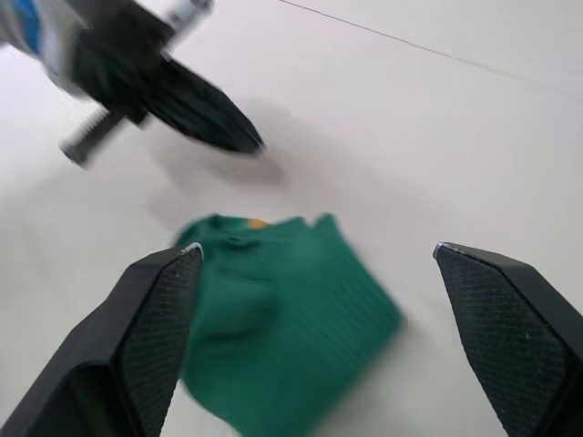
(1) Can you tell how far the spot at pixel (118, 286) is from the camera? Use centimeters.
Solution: Roughly 7.0 centimeters
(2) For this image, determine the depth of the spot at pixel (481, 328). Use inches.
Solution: Roughly 3.2 inches
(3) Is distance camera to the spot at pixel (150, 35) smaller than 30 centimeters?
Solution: Yes
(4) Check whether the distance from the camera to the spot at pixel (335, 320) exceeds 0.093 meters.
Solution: Yes
